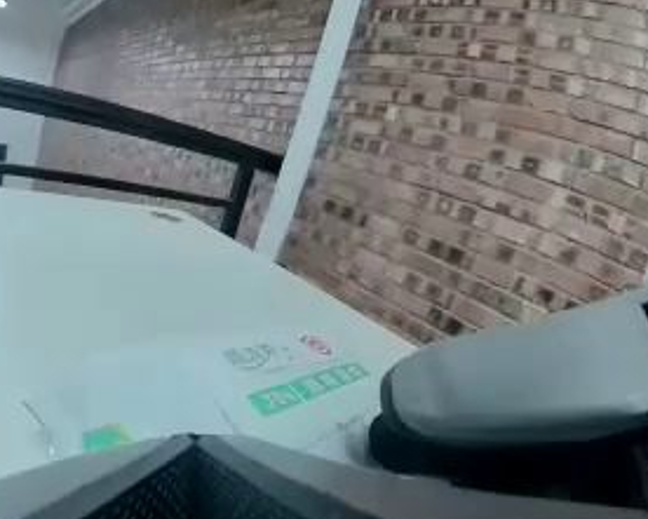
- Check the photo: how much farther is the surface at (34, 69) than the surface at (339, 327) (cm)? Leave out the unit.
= 336
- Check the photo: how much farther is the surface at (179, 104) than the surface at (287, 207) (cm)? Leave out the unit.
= 72
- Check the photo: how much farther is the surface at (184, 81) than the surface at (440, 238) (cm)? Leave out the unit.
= 83
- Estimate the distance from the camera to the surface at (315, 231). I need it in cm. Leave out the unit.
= 136
